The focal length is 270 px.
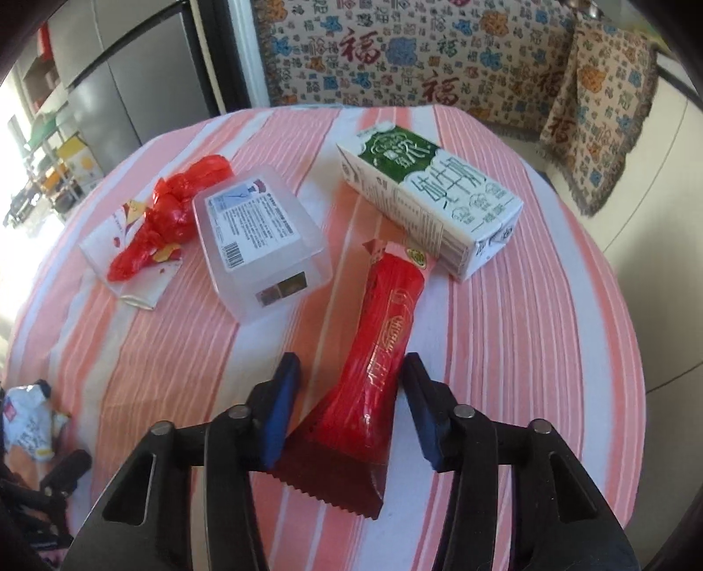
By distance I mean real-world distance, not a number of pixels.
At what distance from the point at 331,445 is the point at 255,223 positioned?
0.319ft

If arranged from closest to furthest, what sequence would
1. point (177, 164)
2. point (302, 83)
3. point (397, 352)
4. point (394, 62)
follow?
point (397, 352) → point (177, 164) → point (394, 62) → point (302, 83)

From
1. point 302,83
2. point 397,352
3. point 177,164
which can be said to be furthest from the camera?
point 302,83

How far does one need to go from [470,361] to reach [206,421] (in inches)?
4.71

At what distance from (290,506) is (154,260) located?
164mm

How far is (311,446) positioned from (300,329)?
5.5cm

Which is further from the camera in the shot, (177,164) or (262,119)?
(262,119)

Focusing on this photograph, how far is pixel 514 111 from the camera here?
59.4cm

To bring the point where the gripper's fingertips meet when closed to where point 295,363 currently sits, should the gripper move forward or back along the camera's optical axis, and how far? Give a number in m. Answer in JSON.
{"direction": "back", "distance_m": 0.024}

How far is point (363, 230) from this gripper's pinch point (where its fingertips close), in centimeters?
7.3

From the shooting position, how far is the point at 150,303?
13.0 cm

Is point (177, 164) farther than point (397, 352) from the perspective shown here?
Yes

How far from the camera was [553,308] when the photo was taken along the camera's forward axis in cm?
11.3

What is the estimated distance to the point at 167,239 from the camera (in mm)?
148

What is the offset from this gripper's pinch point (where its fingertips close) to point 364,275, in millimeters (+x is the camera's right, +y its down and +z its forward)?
(7, -44, 4)

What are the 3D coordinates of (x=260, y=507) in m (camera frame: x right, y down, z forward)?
(-0.035, 0.087, 0.078)

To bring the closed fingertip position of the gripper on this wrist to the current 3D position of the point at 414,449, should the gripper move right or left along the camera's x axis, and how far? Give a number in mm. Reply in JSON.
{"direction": "right", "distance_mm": 24}

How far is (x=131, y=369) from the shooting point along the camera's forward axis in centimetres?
10.8

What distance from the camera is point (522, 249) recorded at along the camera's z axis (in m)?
0.13

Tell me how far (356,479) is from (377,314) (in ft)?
0.20

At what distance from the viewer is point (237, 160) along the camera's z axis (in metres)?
0.20

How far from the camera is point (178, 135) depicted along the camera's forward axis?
0.26 meters

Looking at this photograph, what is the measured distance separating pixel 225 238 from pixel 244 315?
3.6cm

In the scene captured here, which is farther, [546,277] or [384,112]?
[384,112]

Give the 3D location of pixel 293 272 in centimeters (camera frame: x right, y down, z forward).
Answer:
(-2.3, -0.7, 11.2)

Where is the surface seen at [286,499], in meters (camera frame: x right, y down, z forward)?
(-0.025, 0.082, 0.081)

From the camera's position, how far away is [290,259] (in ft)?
0.36
